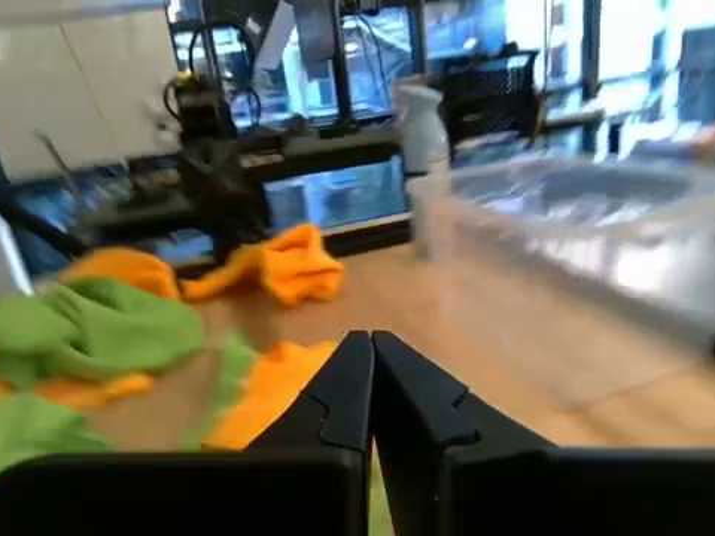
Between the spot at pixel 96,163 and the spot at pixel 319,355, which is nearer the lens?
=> The spot at pixel 319,355
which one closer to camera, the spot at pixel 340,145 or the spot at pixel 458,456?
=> The spot at pixel 458,456
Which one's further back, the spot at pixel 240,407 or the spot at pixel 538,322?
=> The spot at pixel 538,322
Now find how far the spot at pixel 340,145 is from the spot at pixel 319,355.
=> ~82.3 cm
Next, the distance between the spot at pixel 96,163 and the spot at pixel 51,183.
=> ~34.0 cm
